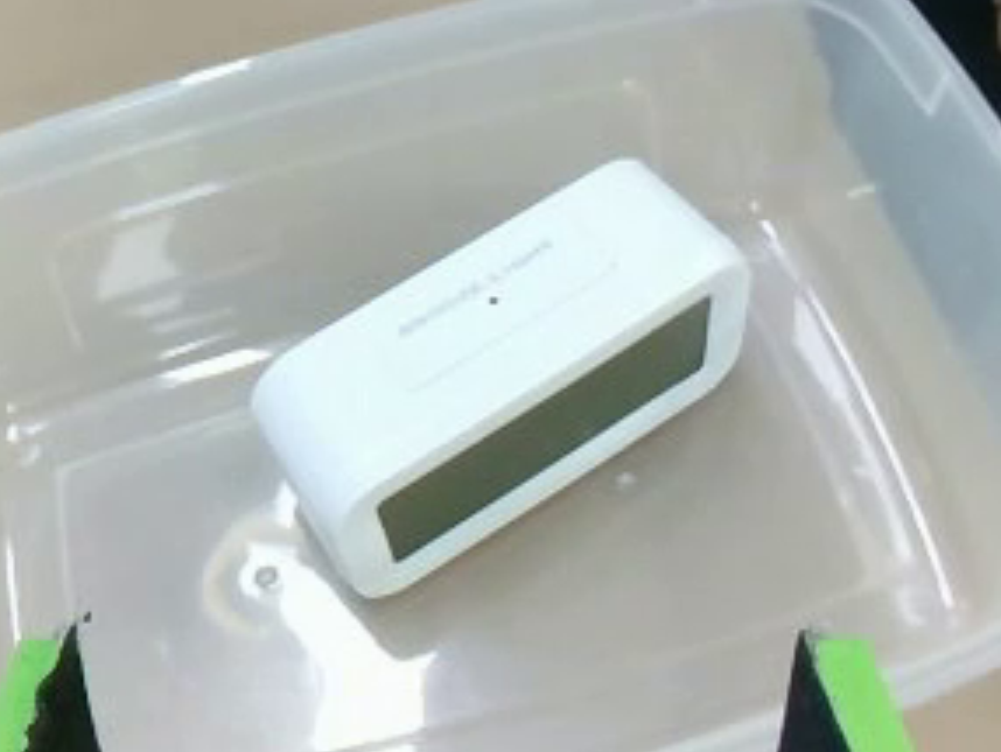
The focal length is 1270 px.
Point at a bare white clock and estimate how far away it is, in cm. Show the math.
Pixel: (505, 369)
Edges: (297, 500), (727, 237)
Apparent size = √((727 - 297)² + (500 - 237)²) = 504 px
True size ≈ 13.3 cm
Depth = focal length · true size / apparent size = 1270 · 13.3 / 504 = 33.5 cm
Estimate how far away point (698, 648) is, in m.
0.344
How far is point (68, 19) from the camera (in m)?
0.519
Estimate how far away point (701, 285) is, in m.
0.329
